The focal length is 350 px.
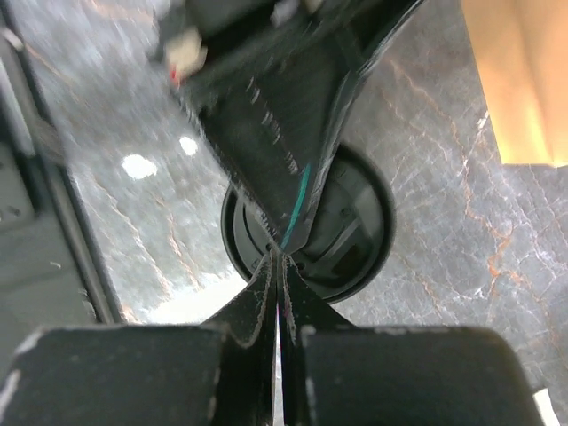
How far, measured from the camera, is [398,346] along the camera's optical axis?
0.107 ft

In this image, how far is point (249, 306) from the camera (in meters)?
0.089

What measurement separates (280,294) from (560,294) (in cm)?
26.8

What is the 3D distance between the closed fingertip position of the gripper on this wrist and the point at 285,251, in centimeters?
1.0

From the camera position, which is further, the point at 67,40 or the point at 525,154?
the point at 67,40

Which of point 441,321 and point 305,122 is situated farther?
point 441,321

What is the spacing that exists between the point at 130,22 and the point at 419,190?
0.839 ft

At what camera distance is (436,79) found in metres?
0.251

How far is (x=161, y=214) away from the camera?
27.9cm

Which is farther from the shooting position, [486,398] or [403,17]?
[403,17]

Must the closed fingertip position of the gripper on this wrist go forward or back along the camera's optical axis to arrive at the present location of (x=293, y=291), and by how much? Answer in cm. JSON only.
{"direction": "back", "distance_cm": 4.9}

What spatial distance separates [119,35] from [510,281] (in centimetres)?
35.6

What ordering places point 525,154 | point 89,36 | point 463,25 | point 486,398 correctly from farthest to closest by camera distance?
1. point 89,36
2. point 463,25
3. point 525,154
4. point 486,398

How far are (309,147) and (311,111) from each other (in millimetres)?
14

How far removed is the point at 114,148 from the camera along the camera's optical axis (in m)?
0.277

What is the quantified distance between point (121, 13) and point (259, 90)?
0.706 ft

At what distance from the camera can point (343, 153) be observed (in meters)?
0.164

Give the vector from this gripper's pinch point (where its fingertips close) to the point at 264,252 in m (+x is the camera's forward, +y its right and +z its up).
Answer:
(0.021, -0.007, 0.002)

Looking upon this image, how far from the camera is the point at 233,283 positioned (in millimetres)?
281

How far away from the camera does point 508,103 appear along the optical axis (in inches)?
8.76

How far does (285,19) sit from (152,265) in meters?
0.234

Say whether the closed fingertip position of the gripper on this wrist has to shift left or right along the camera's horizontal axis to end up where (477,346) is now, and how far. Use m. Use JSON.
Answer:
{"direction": "right", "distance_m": 0.021}

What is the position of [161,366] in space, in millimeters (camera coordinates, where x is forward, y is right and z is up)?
(32, -11, -14)

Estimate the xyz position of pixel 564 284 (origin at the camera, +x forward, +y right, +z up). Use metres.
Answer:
(0.259, 0.213, -0.053)

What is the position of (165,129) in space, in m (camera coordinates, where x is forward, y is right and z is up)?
(0.271, -0.092, 0.066)

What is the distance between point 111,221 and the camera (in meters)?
0.284

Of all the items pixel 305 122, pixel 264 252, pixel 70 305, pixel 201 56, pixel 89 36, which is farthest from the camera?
pixel 70 305
